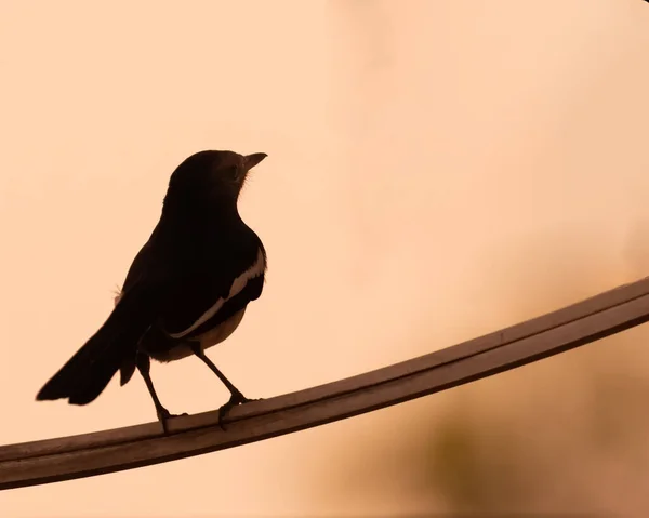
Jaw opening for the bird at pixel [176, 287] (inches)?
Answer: I'd say 2.4 inches.
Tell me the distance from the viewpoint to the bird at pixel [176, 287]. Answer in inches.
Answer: Estimated at 24.9 inches.
